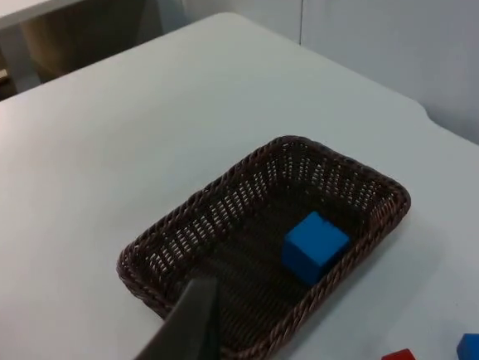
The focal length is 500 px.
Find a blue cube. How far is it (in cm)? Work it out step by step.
Pixel: (316, 243)
Edges: (292, 271), (330, 223)
Apparent size = sqrt((330 - 292)^2 + (271 - 223)^2) = 61 px
Actual size ≈ 6.8 cm
Depth = focal length * actual size / apparent size = 500 * 6.8 / 61 = 55.7 cm
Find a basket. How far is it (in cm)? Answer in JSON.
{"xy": [225, 233], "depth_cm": 60.3}
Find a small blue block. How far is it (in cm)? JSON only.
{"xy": [476, 347], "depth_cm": 47.2}
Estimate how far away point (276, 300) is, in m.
0.535
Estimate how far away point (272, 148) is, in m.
0.636
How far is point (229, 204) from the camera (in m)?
0.604
